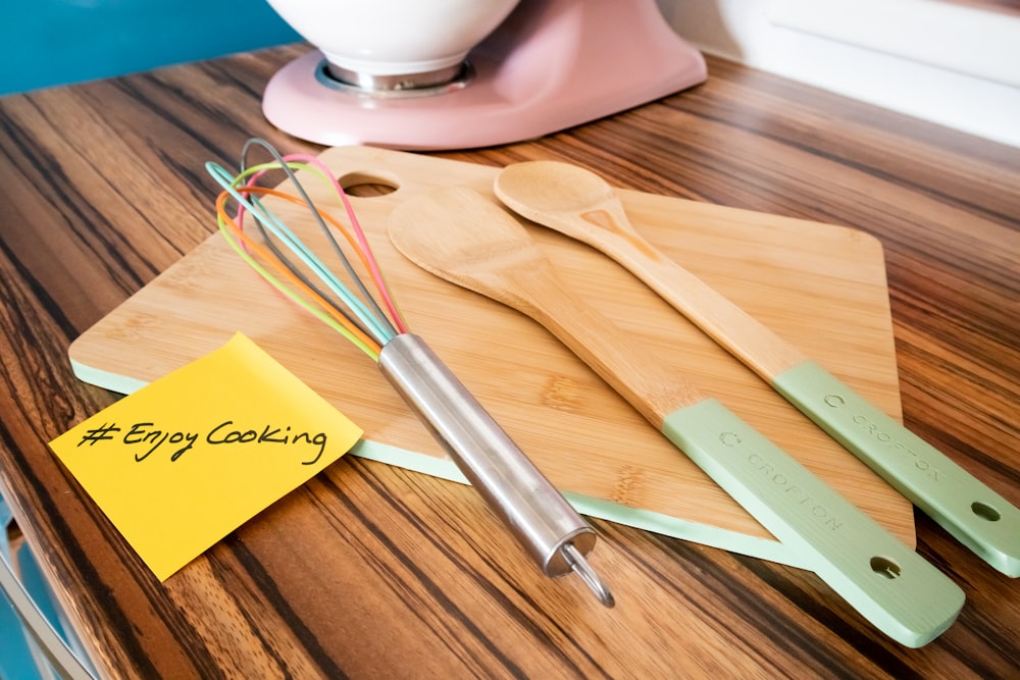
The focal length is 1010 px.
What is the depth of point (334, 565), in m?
0.297
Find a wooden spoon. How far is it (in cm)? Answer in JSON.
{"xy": [682, 416], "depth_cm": 31.7}
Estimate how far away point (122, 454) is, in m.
0.319
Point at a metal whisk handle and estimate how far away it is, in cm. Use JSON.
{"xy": [493, 462], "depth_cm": 28.7}
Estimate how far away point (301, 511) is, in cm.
31.2
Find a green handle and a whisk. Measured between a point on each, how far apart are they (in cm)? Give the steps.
Green handle: pixel (819, 525), depth ≈ 28.5 cm
Whisk: pixel (402, 359), depth ≈ 31.5 cm
Gap in the image plane ≈ 12.9 cm
Depth gap = 31.5 − 28.5 = 3.0 cm
Distance = √(gap in the image plane² + depth gap²) = √(12.9² + 3.0²) = 13.2 cm
